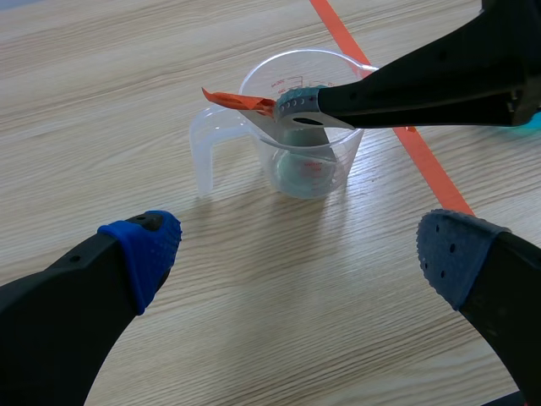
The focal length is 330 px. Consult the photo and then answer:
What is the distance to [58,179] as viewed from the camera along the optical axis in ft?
1.04

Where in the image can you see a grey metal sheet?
[275,128]

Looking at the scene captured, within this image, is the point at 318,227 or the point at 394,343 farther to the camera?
the point at 318,227

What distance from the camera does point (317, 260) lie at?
0.26 m

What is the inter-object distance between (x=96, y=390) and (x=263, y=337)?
0.12 meters

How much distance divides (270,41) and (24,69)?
296 millimetres

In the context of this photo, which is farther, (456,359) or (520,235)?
(520,235)

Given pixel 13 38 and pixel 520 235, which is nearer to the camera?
pixel 520 235

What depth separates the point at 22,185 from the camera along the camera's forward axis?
317mm

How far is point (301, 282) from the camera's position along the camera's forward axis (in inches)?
10.05

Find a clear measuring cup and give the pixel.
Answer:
[254, 80]

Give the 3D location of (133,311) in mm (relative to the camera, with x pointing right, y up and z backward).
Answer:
(-42, -31, -99)

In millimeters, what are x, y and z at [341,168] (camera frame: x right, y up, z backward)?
(52, 31, -254)

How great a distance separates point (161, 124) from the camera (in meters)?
0.34

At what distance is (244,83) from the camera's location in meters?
0.24

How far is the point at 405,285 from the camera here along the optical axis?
24.8cm

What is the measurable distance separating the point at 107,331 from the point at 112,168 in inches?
10.49

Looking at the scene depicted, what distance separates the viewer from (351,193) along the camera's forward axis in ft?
0.94

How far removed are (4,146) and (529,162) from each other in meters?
0.51
